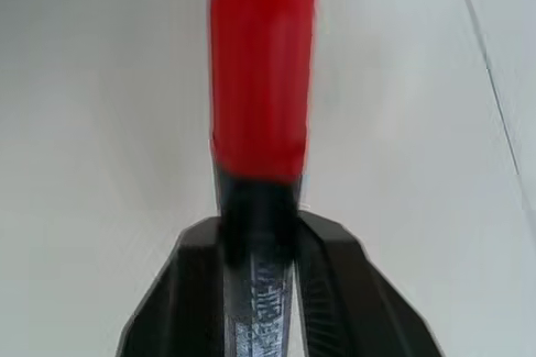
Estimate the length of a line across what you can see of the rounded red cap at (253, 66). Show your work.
Real size ≈ 1.7 cm
Endpoints: (211, 64), (309, 69)
Apparent size = √((309 − 211)² + (69 − 64)²) = 98 px
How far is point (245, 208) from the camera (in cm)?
8.4
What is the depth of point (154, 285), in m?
0.071
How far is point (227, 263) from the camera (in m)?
0.092
